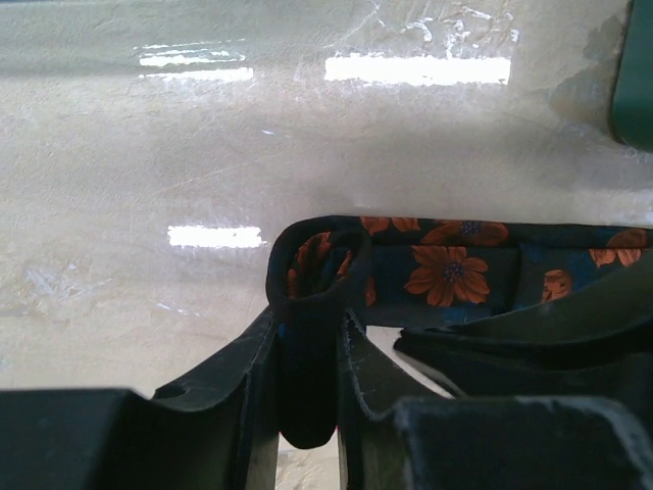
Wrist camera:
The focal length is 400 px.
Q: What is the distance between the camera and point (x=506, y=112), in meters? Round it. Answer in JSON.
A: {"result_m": 0.19}
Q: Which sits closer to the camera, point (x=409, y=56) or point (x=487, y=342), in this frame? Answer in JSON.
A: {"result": "point (x=487, y=342)"}
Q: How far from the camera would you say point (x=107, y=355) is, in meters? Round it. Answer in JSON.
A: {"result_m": 0.22}
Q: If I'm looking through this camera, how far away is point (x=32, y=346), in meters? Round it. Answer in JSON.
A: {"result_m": 0.21}
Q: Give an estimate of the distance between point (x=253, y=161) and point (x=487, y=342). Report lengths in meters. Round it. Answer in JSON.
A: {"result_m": 0.13}
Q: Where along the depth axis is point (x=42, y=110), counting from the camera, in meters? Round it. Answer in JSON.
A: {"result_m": 0.18}
